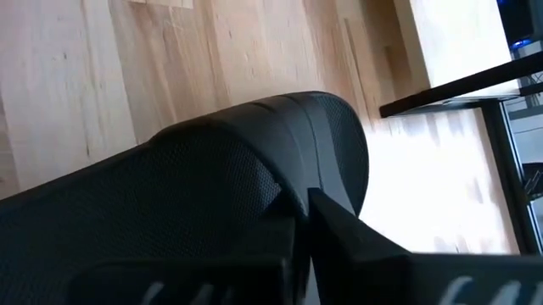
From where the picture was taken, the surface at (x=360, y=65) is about 23 cm away.
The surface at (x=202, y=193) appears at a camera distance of 13 cm.
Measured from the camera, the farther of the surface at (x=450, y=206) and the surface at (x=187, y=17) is the surface at (x=450, y=206).
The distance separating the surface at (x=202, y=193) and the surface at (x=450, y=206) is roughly 27 cm.
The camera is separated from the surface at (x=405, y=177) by 25 cm.
